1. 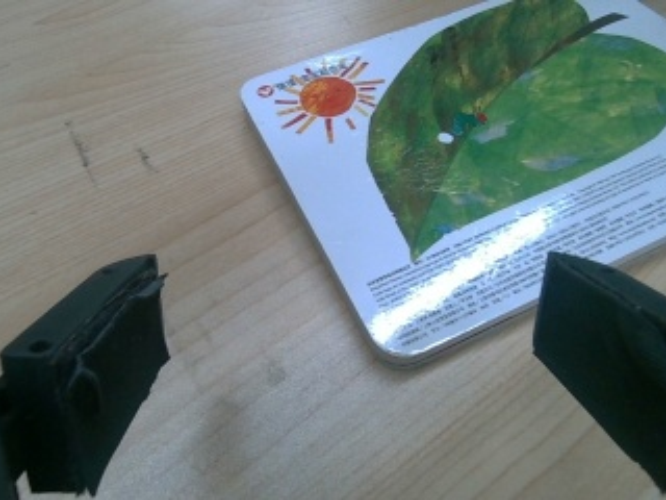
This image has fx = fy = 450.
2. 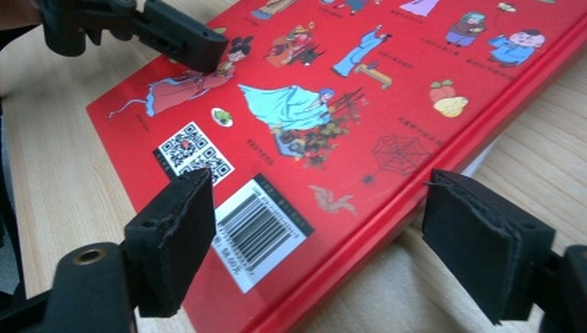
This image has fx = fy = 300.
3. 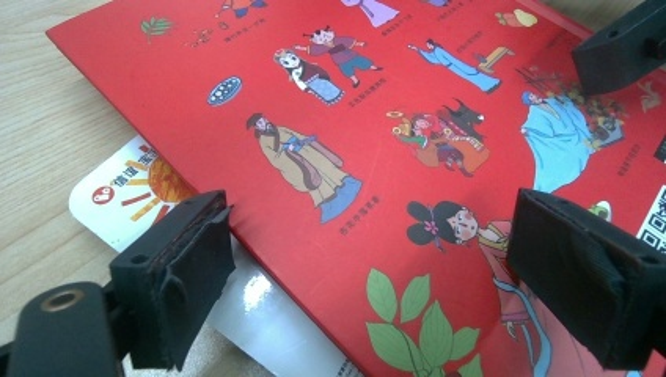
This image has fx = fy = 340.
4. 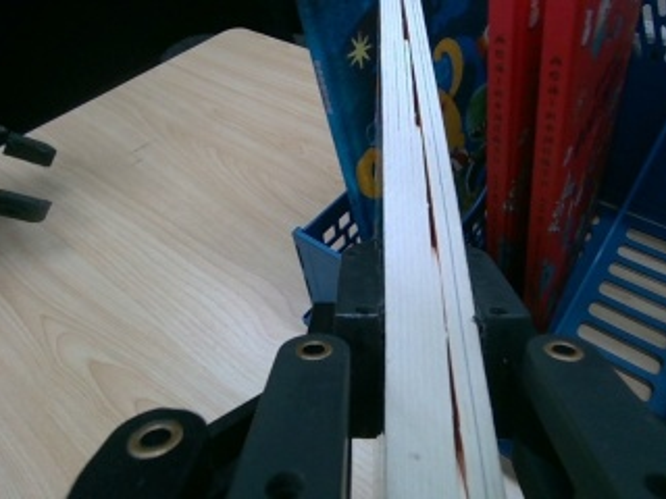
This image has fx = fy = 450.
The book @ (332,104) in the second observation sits 118 mm from the camera.
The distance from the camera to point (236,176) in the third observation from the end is 109 mm.
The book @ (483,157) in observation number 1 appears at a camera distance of 163 mm.
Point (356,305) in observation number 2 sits 112 mm from the camera.
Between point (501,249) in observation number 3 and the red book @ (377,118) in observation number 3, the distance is 54 mm.
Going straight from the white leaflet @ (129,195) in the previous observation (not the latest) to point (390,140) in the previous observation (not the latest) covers 89 mm.
